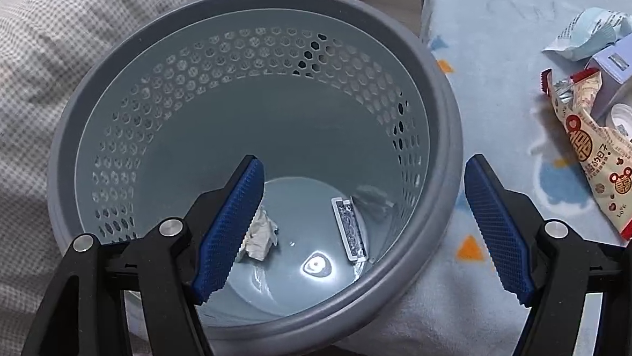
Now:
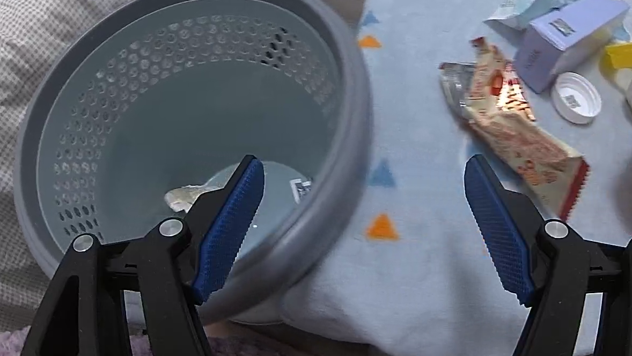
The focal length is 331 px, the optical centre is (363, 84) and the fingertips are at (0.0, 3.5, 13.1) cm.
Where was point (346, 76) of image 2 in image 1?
[437, 101]
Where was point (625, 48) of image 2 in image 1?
out of view
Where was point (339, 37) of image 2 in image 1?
[423, 60]
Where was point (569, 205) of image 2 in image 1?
out of view
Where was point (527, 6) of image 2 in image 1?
[585, 39]
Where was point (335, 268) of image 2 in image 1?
[428, 290]
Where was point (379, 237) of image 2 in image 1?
[468, 258]
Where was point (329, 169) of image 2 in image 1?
[433, 194]
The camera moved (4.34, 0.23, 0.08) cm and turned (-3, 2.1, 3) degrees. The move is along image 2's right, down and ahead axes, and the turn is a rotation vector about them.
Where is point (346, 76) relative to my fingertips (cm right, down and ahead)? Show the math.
In image 1: (437, 101)
Lens distortion: small
Without the rotation = (437, 101) rotated by (3, -2.1, -3) degrees = (425, 80)
Parallax in x = 425 − 346 = 79 px
Pixels from centre = 425 − 363 = 62 px
Depth = (focal length × move right − pixels from centre × move ahead) / parallax = (331 × 4.34 − 62 × 0.08) / 79 = (1436.54 − 4.96) / 79 = 1431.58 / 79 = 18.1 cm
Right of the camera = (x − centre x) × depth / focal length = (346 − 363) × 18.1 / 331 = -0.9 cm
Down from the camera = (y − centre y) × depth / focal length = (76 − 84) × 18.1 / 331 = -0.4 cm
Offset = (right, down, depth) − fingertips = (-0.9, -0.4, 18.1) − (0.0, 3.5, 13.1) = (-0.9, -3.9, 5.0) cm
Would closing now pinch that exact spot? no
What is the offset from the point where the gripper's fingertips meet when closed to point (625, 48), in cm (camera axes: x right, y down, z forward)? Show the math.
In image 1: out of view, so can't triangulate
Depth ≈ 19.9 cm
Right of the camera ≈ 20.7 cm
Down from the camera ≈ -2.8 cm
Offset = (right, down, depth) − fingertips = (20.7, -2.8, 19.9) − (0.0, 3.5, 13.1) = (20.7, -6.3, 6.8) cm
Would closing now pinch that exact spot? no
